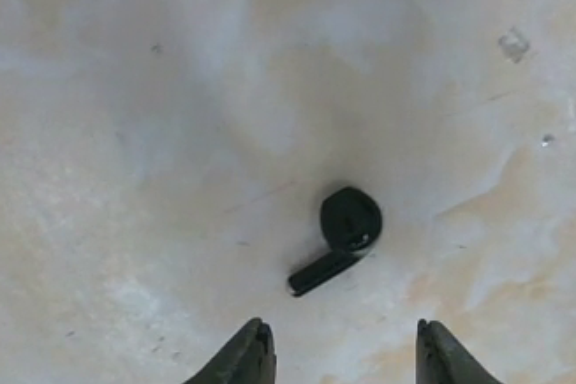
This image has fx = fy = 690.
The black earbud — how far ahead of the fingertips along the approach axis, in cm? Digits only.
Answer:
4
